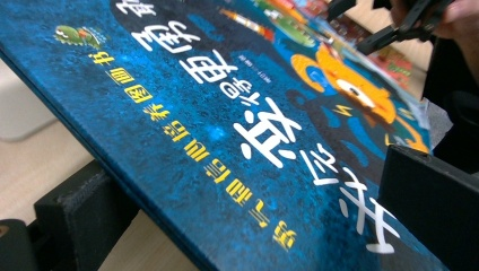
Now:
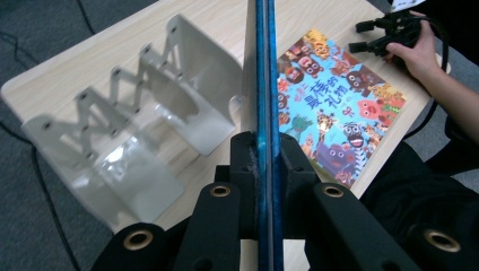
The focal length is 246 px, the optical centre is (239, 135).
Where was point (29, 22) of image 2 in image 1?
out of view
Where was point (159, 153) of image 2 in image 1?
out of view
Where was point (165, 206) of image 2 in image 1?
out of view
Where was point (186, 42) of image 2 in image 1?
out of view
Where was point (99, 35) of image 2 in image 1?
out of view
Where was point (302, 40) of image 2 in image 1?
out of view
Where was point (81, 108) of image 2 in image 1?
out of view
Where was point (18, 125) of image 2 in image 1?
out of view
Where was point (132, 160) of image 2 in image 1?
out of view
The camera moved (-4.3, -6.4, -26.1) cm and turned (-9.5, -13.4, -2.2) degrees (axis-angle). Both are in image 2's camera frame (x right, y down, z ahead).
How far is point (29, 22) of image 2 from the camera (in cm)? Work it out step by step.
Same point in image 1: out of view, so can't triangulate
Estimated depth ≈ 123.7 cm
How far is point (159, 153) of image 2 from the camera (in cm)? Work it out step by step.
Same point in image 1: out of view, so can't triangulate
Estimated depth ≈ 43.1 cm
